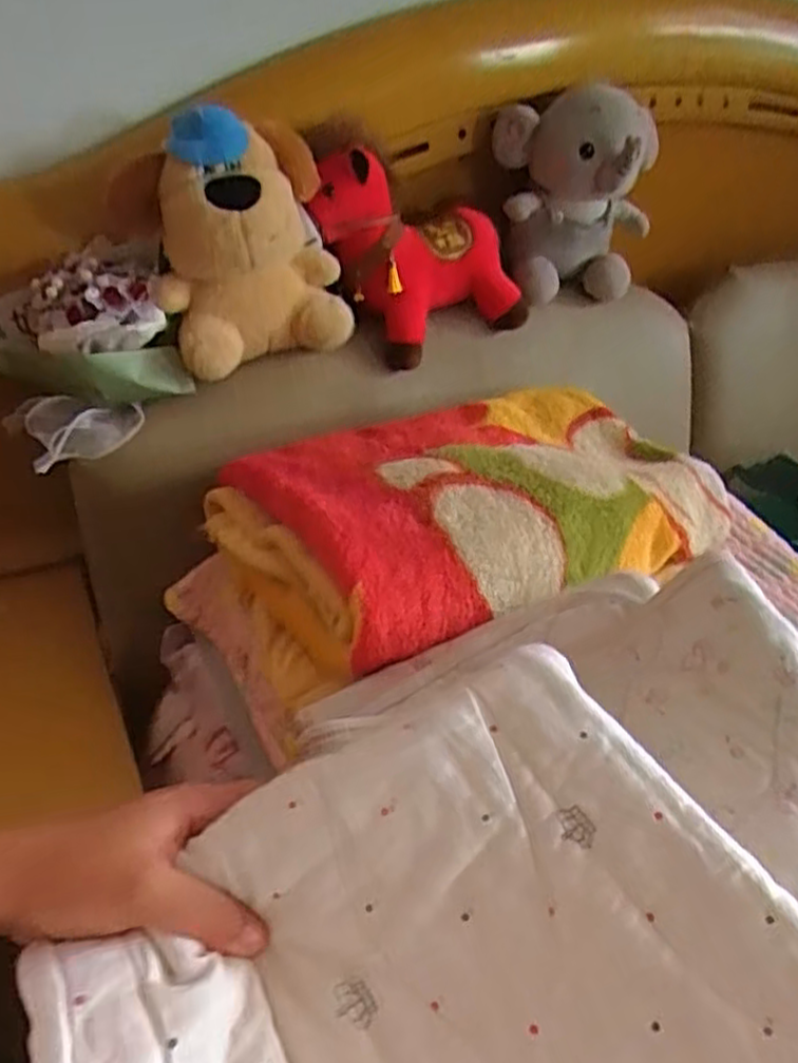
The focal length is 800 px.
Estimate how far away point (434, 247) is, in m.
0.757
